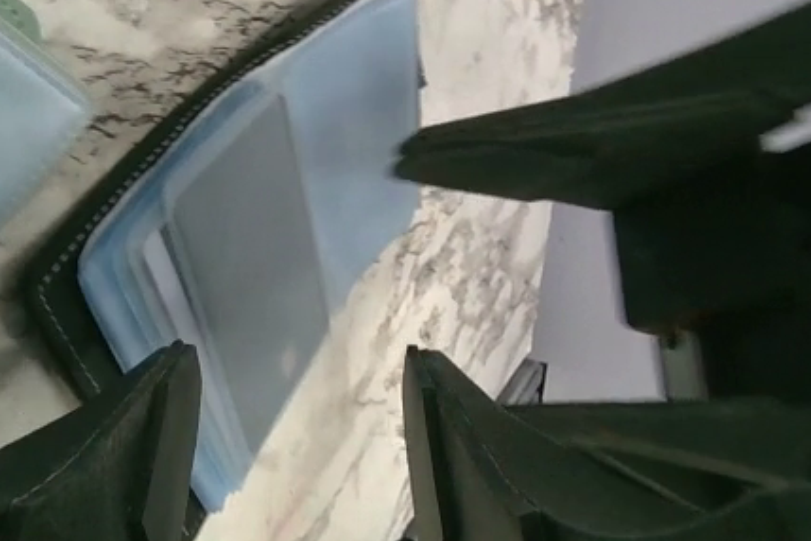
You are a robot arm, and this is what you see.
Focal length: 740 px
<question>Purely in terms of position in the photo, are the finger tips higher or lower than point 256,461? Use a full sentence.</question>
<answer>In the photo, the finger tips appear higher than point 256,461.</answer>
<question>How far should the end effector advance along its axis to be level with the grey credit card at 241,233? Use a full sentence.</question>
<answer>In the pointing direction, the distance still to close between the jaws and the grey credit card at 241,233 is 1.7 in.</answer>
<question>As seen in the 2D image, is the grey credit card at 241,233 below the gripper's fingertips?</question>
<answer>No.</answer>
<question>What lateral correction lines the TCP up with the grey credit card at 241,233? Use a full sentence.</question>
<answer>Seen from the wrist camera, the grey credit card at 241,233 is offset from the fingertips by 0.6 in to the left.</answer>
